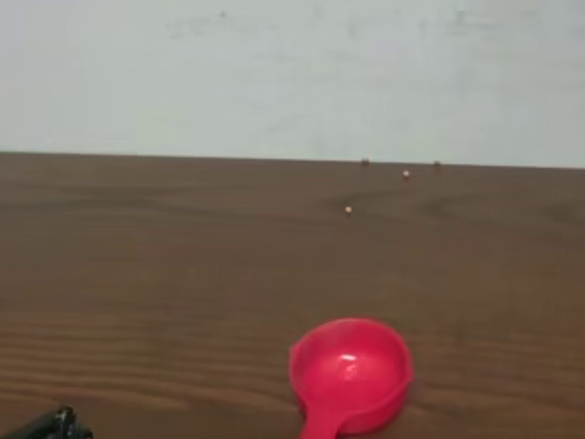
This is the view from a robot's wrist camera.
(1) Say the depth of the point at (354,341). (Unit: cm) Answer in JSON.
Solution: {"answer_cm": 32.7}
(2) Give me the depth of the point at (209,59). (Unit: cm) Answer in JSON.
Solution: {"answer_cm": 59.1}
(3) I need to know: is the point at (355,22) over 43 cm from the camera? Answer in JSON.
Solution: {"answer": true}
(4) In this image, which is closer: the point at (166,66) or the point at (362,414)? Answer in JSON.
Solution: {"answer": "point at (362,414)"}
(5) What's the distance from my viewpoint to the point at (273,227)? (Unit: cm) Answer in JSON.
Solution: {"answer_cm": 50.1}
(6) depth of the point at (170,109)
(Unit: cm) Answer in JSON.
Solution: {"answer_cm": 62.1}
